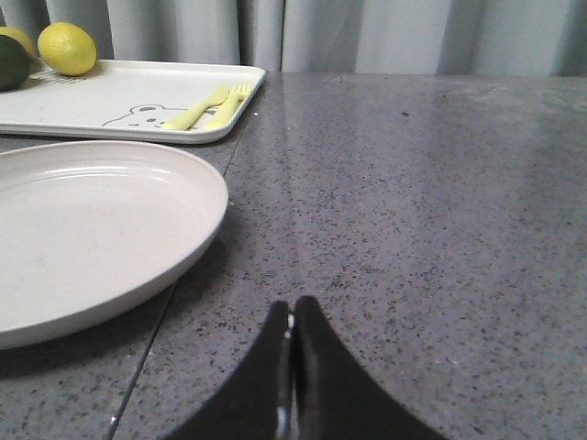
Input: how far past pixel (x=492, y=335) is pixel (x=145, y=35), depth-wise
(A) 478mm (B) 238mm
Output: A
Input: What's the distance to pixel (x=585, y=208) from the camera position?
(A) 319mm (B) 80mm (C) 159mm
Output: A
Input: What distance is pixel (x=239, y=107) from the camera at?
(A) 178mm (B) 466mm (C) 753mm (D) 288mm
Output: B
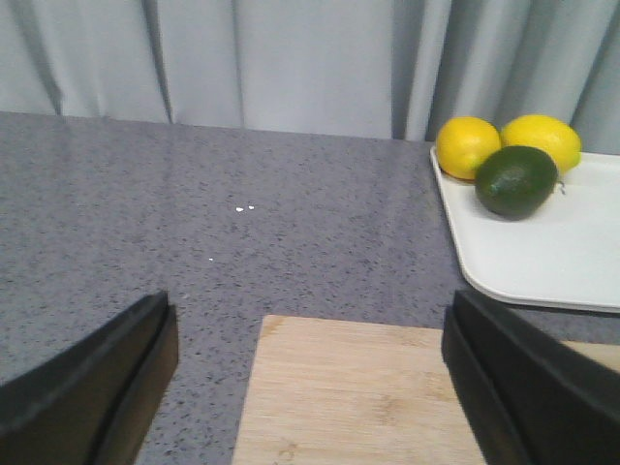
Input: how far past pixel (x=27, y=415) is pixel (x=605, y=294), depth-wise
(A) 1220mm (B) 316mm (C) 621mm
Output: B
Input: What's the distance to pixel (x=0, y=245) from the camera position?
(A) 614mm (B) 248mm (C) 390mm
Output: C
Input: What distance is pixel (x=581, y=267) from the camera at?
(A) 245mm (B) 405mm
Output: B
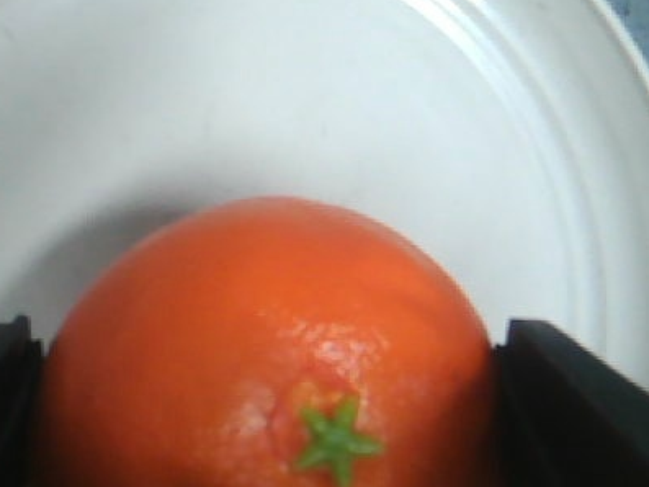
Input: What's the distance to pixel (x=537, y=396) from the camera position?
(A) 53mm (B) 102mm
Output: B
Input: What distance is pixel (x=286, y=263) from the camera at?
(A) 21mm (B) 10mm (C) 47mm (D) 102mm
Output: D
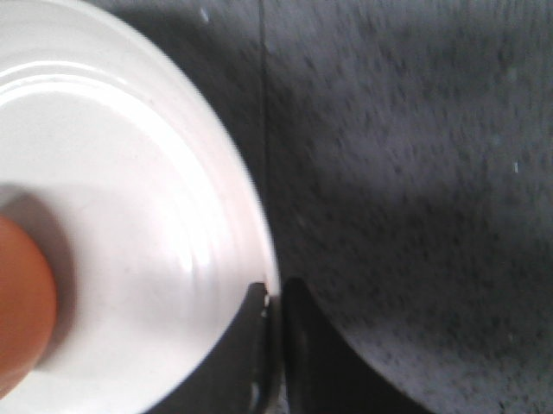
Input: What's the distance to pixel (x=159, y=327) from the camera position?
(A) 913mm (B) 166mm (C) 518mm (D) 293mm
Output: B
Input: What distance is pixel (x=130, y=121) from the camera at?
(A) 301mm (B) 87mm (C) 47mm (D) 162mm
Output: D
